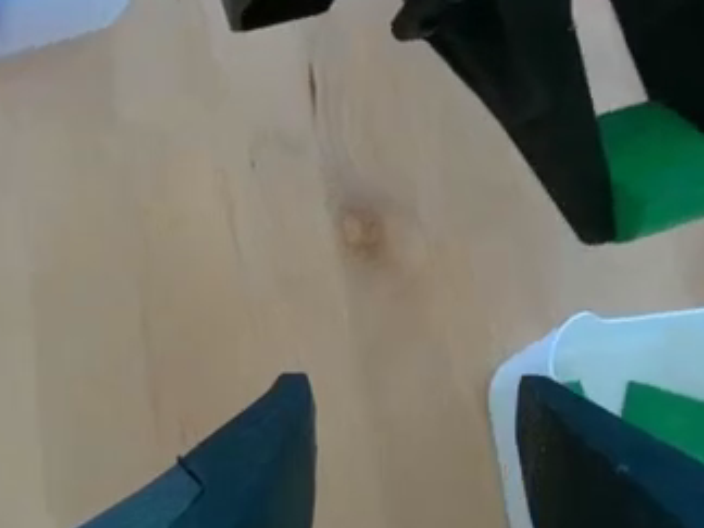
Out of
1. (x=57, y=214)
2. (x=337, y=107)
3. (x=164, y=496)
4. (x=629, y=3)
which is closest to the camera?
(x=164, y=496)

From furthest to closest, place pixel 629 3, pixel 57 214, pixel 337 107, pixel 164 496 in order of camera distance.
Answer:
pixel 337 107
pixel 57 214
pixel 629 3
pixel 164 496

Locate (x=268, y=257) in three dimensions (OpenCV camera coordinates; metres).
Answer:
(-0.040, -0.003, 0.338)

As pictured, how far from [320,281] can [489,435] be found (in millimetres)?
110

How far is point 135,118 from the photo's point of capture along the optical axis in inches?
13.54

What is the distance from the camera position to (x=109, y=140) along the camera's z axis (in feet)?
1.109

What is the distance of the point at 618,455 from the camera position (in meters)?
0.076

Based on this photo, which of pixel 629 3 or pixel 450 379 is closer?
pixel 629 3

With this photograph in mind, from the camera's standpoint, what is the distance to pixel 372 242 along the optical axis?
1.154 feet

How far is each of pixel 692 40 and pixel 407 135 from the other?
0.660 ft

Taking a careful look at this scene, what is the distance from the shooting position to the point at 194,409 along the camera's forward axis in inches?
12.24

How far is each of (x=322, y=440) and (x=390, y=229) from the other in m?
0.109

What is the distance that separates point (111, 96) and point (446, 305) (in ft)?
0.634

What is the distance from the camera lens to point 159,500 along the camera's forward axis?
2.60 inches

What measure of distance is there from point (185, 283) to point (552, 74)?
0.208m

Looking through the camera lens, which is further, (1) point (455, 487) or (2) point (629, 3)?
(1) point (455, 487)

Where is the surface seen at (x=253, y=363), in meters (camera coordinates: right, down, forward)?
(-0.045, 0.046, 0.322)

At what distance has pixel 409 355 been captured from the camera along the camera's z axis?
13.36 inches

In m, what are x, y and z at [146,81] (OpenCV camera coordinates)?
(-0.102, -0.090, 0.350)

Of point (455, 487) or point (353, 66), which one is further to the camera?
point (353, 66)

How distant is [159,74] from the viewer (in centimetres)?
35.3

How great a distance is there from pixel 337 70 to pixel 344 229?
3.48 inches

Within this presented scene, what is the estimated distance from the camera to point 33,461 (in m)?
0.291
